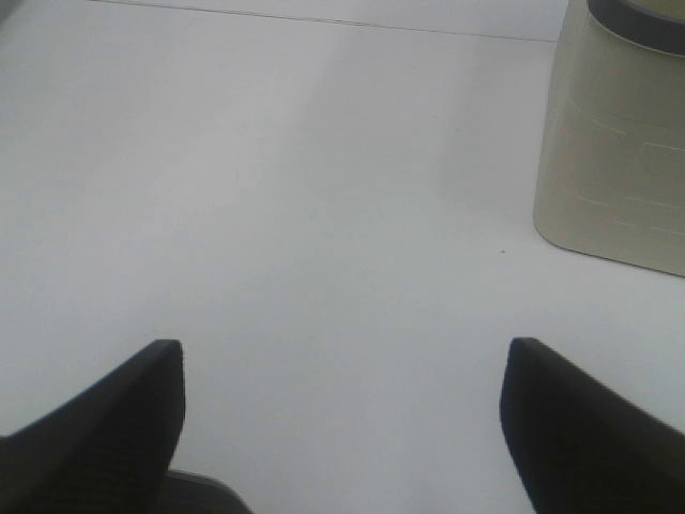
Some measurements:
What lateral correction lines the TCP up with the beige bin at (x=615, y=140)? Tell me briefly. I'd say 19 centimetres to the right.
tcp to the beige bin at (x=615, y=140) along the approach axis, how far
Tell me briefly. Something like 26 centimetres.
